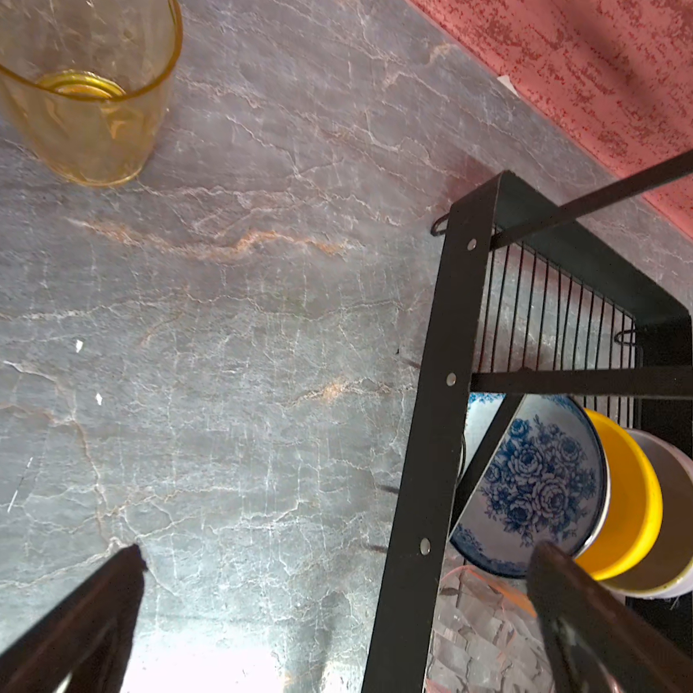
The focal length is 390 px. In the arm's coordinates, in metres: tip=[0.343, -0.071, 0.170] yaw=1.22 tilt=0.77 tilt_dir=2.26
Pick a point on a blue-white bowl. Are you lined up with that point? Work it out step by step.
Blue-white bowl: pixel (542, 494)
Spot straight below the gripper: (212, 480)
Error right in the picture ≈ 0.210 m
Error up in the picture ≈ -0.015 m
Picture right, in the arm's axes = (cos(yaw), sin(yaw)) = (cos(1.22), sin(1.22)) = (0.344, 0.939)
Picture up, in the arm's axes = (-sin(yaw), cos(yaw)) = (-0.939, 0.344)
Move = error right · picture right + error up · picture up = 0.210 · (0.344, 0.939) + (-0.015) · (-0.939, 0.344) = (0.086, 0.192) m
Goal = tip + move = (0.343, -0.071) + (0.086, 0.192) = (0.429, 0.121) m
Length of the move = √(0.086² + 0.192²) = 0.210 m
Lined up (within 0.02 m)? 0.210 ≥ 0.02, so no
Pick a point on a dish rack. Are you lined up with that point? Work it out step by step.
Dish rack: pixel (550, 319)
Spot straight below the gripper: (212, 480)
Error right in the picture ≈ 0.323 m
Error up in the picture ≈ 0.126 m
Picture right, in the arm's axes = (cos(yaw), sin(yaw)) = (cos(1.22), sin(1.22)) = (0.344, 0.939)
Picture up, in the arm's axes = (-sin(yaw), cos(yaw)) = (-0.939, 0.344)
Move = error right · picture right + error up · picture up = 0.323 · (0.344, 0.939) + 0.126 · (-0.939, 0.344) = (-0.007, 0.347) m
Goal = tip + move = (0.343, -0.071) + (-0.007, 0.347) = (0.336, 0.276) m
Length of the move = √((-0.007)² + 0.347²) = 0.347 m
Lined up (within 0.02 m)? 0.347 ≥ 0.02, so no
